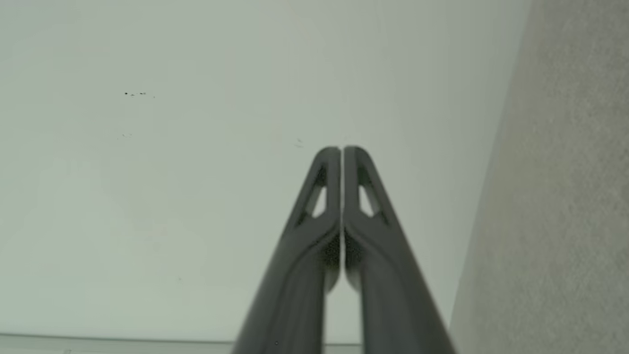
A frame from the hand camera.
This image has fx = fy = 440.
Input: Straight-line distance, the point at (615, 137) to the point at (627, 252)? (Unit: metres)
Output: 0.056 meters
Input: Please identify which of the point at (627, 252) and the point at (6, 150) is nearest the camera.
Output: The point at (627, 252)
Input: Estimate the camera's range to the point at (615, 137). (Unit: metres)
Output: 0.210 meters
Input: Checking: how far is the point at (105, 241) from the point at (24, 153)? (Unit: metres)
Output: 0.189 meters
